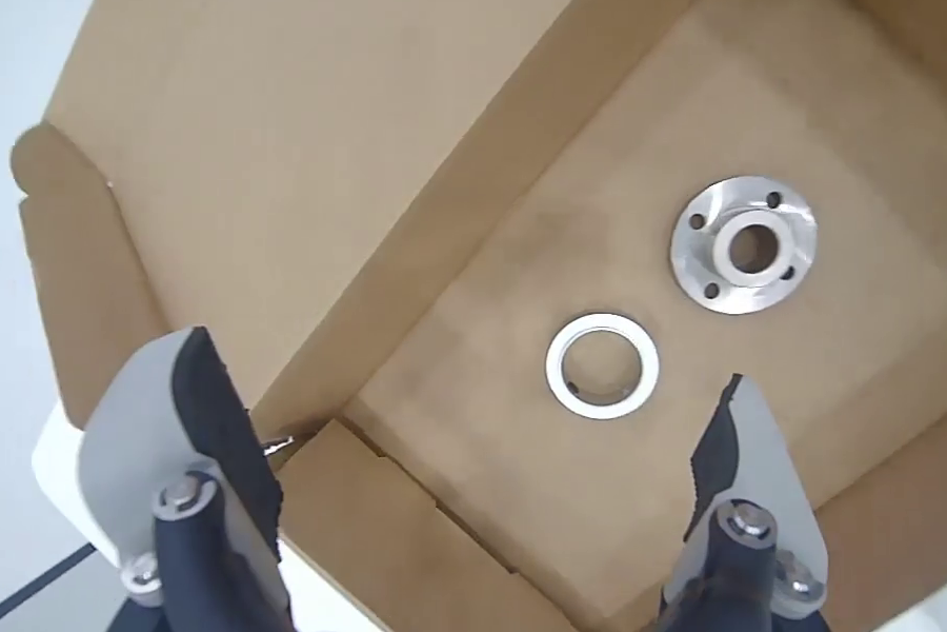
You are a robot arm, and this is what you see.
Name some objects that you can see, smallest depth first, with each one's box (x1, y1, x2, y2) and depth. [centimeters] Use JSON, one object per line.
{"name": "silver metal ring", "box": [670, 176, 817, 314], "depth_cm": 21.0}
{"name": "silver metal ring", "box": [545, 313, 659, 420], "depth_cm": 22.2}

